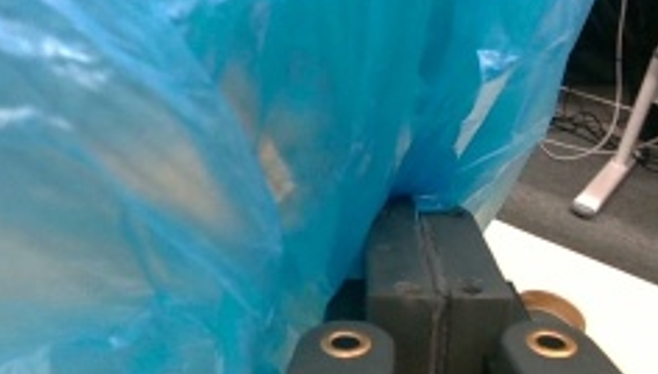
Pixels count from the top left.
Depth check: which is nearer the camera, pixel (623, 104) or pixel (427, 319)?
Pixel (427, 319).
Tell me how far into the scene pixel (634, 149) sits, measured from the camera.
About 1914 mm.
From where the camera sits, does pixel (625, 327) lie nearer than pixel (377, 185)? (yes/no)
No.
what is distance of pixel (467, 26) to the camera
About 98 mm.
